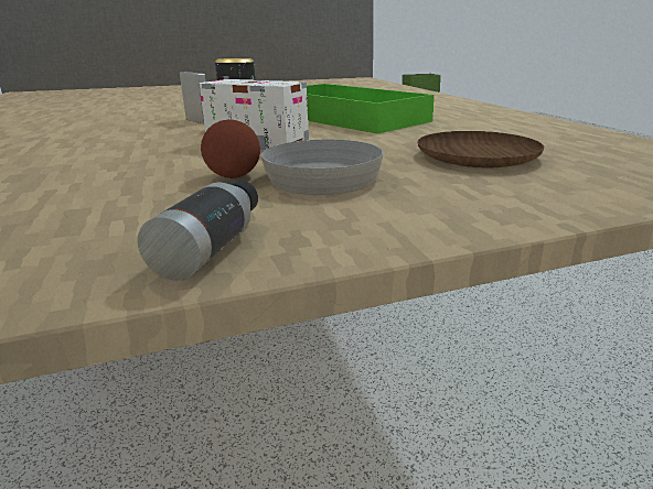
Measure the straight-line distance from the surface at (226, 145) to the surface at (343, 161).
About 152 millimetres.
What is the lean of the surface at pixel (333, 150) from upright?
About 15 degrees.
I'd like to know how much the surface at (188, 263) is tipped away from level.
About 90 degrees.
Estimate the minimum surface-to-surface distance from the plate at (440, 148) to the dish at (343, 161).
About 75 millimetres.
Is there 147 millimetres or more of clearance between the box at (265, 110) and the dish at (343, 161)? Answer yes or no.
No.
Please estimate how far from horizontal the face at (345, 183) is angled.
About 71 degrees.
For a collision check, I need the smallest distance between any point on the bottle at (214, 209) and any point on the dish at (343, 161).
About 74 millimetres.
